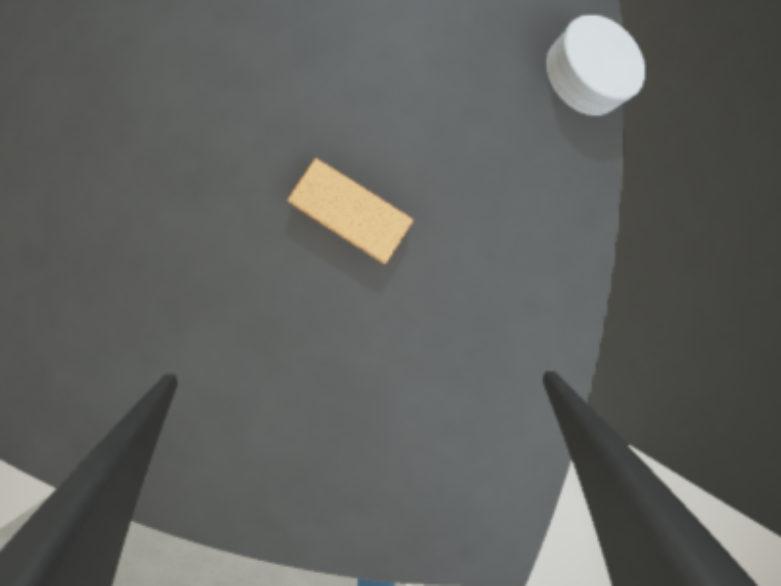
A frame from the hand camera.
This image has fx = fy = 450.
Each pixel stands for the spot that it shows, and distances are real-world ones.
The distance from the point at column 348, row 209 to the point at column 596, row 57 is 17.1cm.
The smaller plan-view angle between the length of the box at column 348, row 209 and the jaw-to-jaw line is 33 degrees.
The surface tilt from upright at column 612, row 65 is 90 degrees.
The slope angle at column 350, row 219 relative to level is 0 degrees.
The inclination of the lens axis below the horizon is 86 degrees.
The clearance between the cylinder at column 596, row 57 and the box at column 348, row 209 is 12.6cm.
